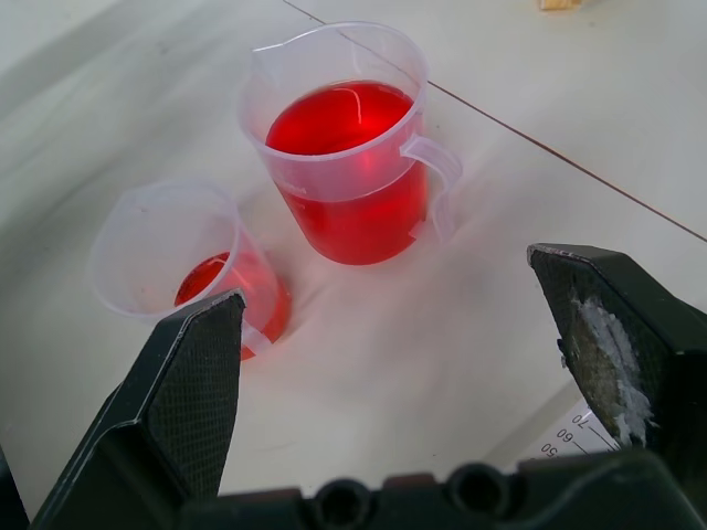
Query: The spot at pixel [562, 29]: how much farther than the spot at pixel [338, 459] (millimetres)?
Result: 112
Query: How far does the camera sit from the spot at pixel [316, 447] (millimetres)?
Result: 206
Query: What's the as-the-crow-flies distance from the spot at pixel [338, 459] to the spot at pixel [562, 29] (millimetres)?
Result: 327
